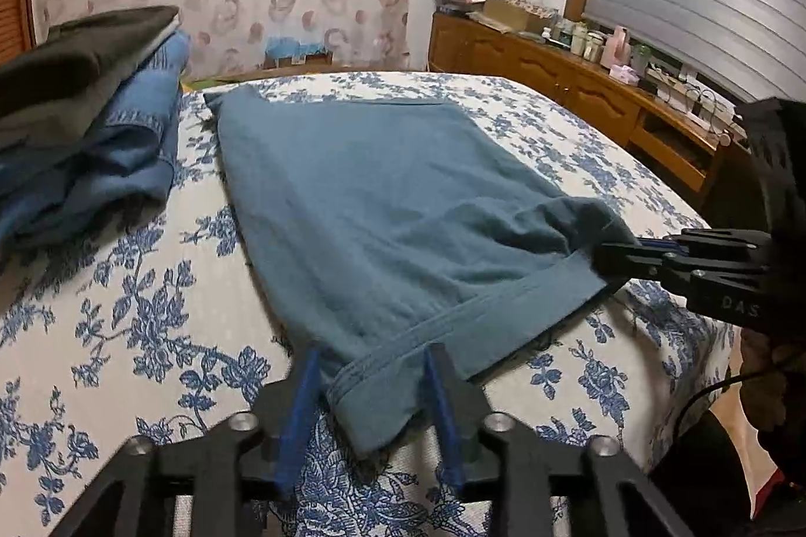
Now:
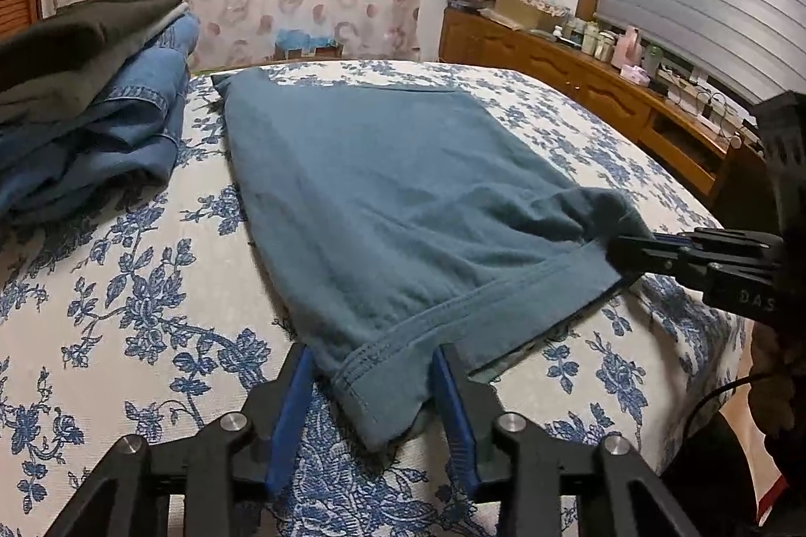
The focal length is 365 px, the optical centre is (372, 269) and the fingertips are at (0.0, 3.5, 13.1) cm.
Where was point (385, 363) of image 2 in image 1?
[372, 378]
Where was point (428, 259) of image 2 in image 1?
[413, 277]
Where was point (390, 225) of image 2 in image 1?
[378, 244]
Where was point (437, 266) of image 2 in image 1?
[422, 284]
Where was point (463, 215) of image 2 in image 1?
[449, 231]
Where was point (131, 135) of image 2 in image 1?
[129, 159]
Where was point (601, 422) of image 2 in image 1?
[582, 426]
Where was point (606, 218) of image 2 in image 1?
[590, 226]
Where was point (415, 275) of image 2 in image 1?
[402, 293]
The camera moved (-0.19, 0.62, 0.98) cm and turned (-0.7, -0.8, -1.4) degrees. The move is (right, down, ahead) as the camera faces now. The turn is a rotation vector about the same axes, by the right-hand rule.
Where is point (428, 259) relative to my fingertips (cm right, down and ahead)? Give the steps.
Same point in image 1: (413, 277)
Lens distortion: small
With the camera's turn undone = (413, 277) rotated by (0.7, 0.8, 1.4) degrees = (418, 274)
Disparity in y = 274 - 259 = 15 px
Pixels from centre = 274 - 269 = 5 px
Depth = (focal length * move down - pixels from centre * move ahead) / disparity = (365 * 0.62 - 5 * 0.98) / 15 = (226.3 - 4.9) / 15 = 221.4 / 15 = 14.8 cm
Right of the camera = (x - centre x) * depth / focal length = (428 - 372) * 14.8 / 365 = 2.3 cm
Down from the camera = (y - centre y) * depth / focal length = (259 - 269) * 14.8 / 365 = -0.4 cm
Offset = (right, down, depth) - fingertips = (2.3, -0.4, 14.8) - (0.0, 3.5, 13.1) = (2.3, -3.9, 1.7) cm
Between the fingers? no
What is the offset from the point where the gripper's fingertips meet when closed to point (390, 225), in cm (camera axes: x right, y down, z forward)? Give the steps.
Same point in image 1: (378, 244)
Lens distortion: small
With the camera's turn undone = (378, 244) rotated by (0.7, 0.8, 1.4) degrees = (384, 240)
Disparity in y = 240 - 225 = 15 px
Pixels from centre = 240 - 269 = -29 px
Depth = (focal length * move down - pixels from centre * move ahead) / disparity = (365 * 0.62 - (-29) * 0.98) / 15 = (226.3 - (-28.42)) / 15 = 254.72 / 15 = 17.0 cm
Right of the camera = (x - centre x) * depth / focal length = (390 - 372) * 17.0 / 365 = 0.8 cm
Down from the camera = (y - centre y) * depth / focal length = (225 - 269) * 17.0 / 365 = -2.0 cm
Offset = (right, down, depth) - fingertips = (0.8, -2.0, 17.0) - (0.0, 3.5, 13.1) = (0.8, -5.5, 3.9) cm
Between the fingers? no
